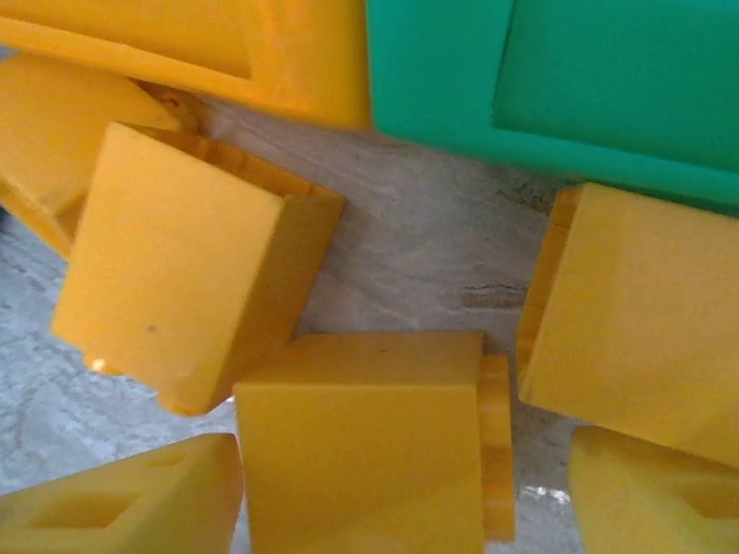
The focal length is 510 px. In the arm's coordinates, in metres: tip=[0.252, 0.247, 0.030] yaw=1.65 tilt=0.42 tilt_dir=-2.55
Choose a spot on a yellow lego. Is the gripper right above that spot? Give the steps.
Yellow lego: pixel (371, 451)
Where the gripper would land: (404, 454)
Offset right in the image ≈ -0.001 m
Offset up in the image ≈ 0.008 m
Image right, in the arm's axes = (cos(yaw), sin(yaw)) = (cos(1.65), sin(1.65)) = (-0.079, 0.997)
Image up, in the arm's axes = (-sin(yaw), cos(yaw)) = (-0.997, -0.079)
Move = offset right * image right + offset up * image up = -0.001 * (-0.079, 0.997) + 0.008 * (-0.997, -0.079) = (-0.008, -0.002) m
Goal = tip + move = (0.252, 0.247) + (-0.008, -0.002) = (0.244, 0.245) m
Length of the move = sqrt((-0.008)^2 + (-0.002)^2) = 0.008 m
Lined up (within 0.02 m)? 0.008 < 0.02, so yes
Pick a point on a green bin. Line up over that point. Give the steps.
Green bin: pixel (607, 64)
Where the gripper would land: (404, 454)
Offset right in the image ≈ 0.030 m
Offset up in the image ≈ 0.058 m
Image right, in the arm's axes = (cos(yaw), sin(yaw)) = (cos(1.65), sin(1.65)) = (-0.079, 0.997)
Image up, in the arm's axes = (-sin(yaw), cos(yaw)) = (-0.997, -0.079)
Move = offset right * image right + offset up * image up = 0.030 * (-0.079, 0.997) + 0.058 * (-0.997, -0.079) = (-0.060, 0.025) m
Goal = tip + move = (0.252, 0.247) + (-0.060, 0.025) = (0.192, 0.272) m
Length of the move = sqrt((-0.060)^2 + 0.025^2) = 0.065 m
Lined up before the move (within 0.02 m)? 0.065 >= 0.02, so no
